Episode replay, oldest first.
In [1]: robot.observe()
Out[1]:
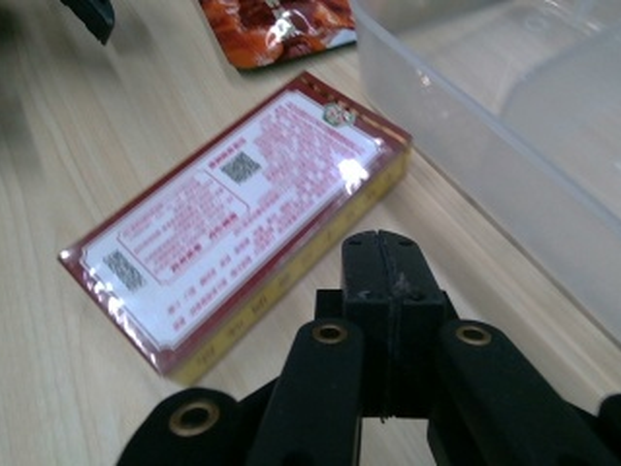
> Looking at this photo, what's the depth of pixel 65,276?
From where the picture was taken, pixel 65,276 is about 170mm away.
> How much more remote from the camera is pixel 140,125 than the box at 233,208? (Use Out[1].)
The extra depth of pixel 140,125 over the box at 233,208 is 57mm.
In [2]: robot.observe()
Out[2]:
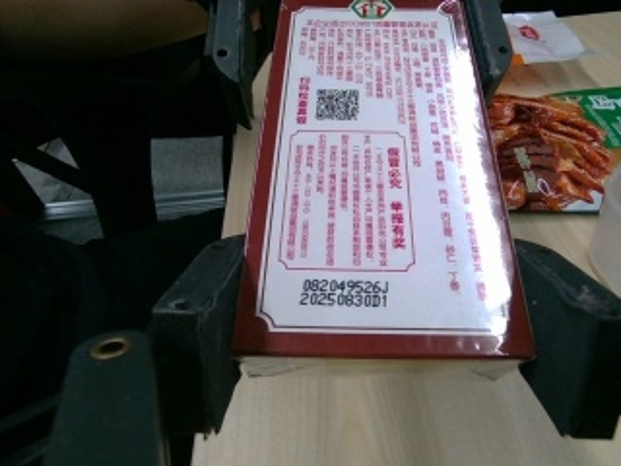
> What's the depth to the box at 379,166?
The z-distance from the camera to the box at 379,166 is 89mm.
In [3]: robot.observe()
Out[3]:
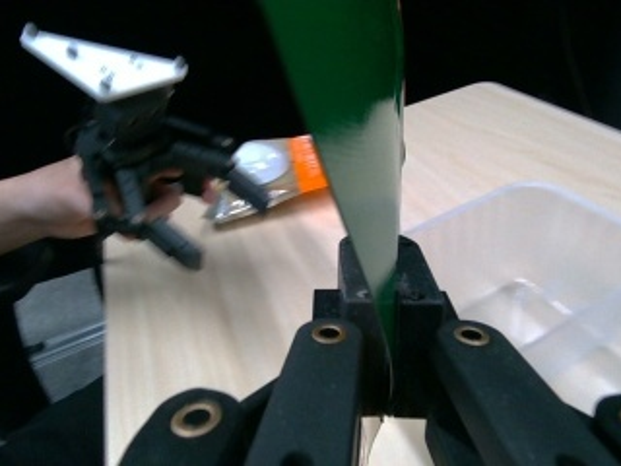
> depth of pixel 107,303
The estimated depth of pixel 107,303 from the camera is 414mm.
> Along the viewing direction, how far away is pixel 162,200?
In this image, the depth of pixel 162,200 is roughly 341mm.
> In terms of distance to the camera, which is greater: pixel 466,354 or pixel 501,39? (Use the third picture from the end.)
Ranking pixel 466,354 and pixel 501,39 by depth, the farther comes out as pixel 501,39.
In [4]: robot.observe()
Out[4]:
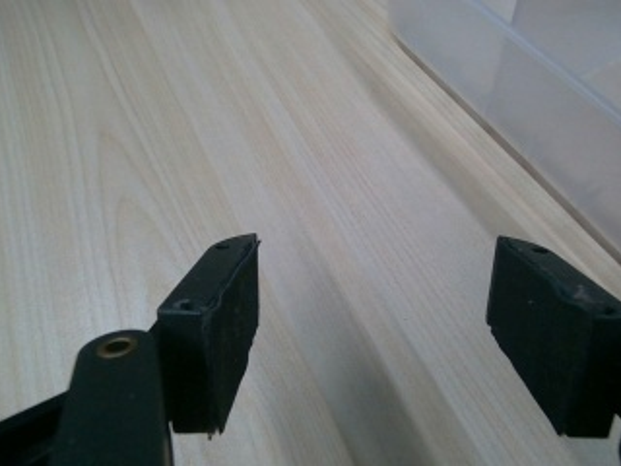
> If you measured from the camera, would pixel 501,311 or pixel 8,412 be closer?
In the depth comparison of pixel 501,311 and pixel 8,412, the closer one is pixel 501,311.
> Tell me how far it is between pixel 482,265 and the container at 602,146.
Between pixel 482,265 and the container at 602,146, the distance is 53mm.
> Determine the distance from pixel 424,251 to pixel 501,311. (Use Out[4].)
A straight line from pixel 424,251 to pixel 501,311 would be 63mm long.
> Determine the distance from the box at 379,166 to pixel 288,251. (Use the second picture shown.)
The real-world distance between the box at 379,166 and pixel 288,251 is approximately 27mm.
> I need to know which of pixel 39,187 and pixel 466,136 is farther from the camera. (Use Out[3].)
Looking at pixel 39,187 and pixel 466,136, the one further back is pixel 466,136.
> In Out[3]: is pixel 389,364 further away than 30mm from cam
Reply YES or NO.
YES
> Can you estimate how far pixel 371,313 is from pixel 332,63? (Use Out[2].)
The distance of pixel 332,63 from pixel 371,313 is about 65mm.
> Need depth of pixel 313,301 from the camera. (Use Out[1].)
Pixel 313,301 has a depth from the camera of 156mm.
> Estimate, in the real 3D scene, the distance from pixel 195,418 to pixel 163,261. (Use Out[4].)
A string stretched from pixel 195,418 to pixel 163,261 would measure 99mm.
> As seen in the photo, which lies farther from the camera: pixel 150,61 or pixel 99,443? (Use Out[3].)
When pixel 150,61 and pixel 99,443 are compared by camera distance, the farther is pixel 99,443.
